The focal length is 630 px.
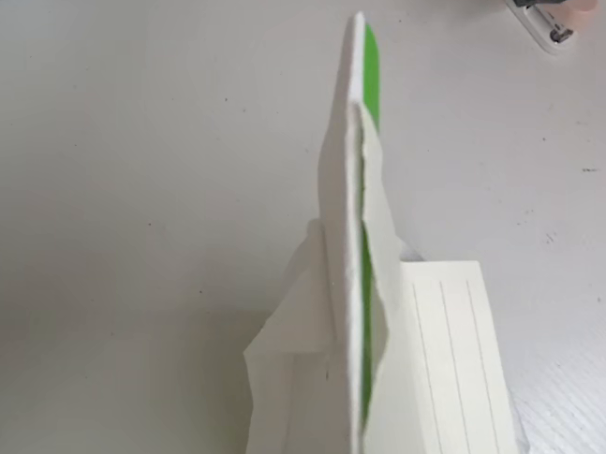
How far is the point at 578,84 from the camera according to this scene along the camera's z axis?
1.331 feet

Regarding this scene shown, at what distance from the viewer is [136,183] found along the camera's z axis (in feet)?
1.202

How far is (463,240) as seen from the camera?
1.217 feet

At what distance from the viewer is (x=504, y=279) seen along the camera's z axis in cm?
36.6

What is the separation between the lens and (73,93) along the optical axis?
0.378 m

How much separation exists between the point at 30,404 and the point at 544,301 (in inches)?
11.15

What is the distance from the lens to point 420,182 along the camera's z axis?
37.9 cm

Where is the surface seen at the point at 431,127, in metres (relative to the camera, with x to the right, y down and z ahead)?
(0.083, -0.060, 0.389)

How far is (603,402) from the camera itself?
35.2cm

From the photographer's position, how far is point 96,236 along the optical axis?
1.170 ft

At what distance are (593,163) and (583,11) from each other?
3.68 inches

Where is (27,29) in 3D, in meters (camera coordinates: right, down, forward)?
(-0.163, -0.113, 0.386)

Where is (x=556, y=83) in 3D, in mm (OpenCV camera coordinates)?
(172, -91, 404)

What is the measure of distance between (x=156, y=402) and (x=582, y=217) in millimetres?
268

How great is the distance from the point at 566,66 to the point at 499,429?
282mm

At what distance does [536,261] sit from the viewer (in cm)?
37.1
